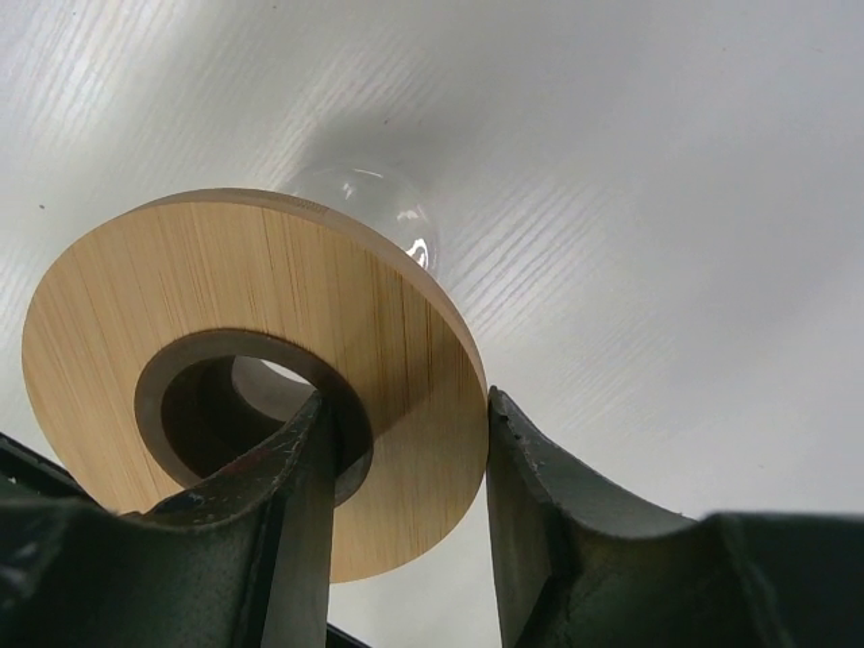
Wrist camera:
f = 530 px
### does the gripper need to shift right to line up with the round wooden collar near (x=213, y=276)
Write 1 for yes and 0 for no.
0

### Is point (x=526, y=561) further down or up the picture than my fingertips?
down

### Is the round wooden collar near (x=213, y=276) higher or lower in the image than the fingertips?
higher

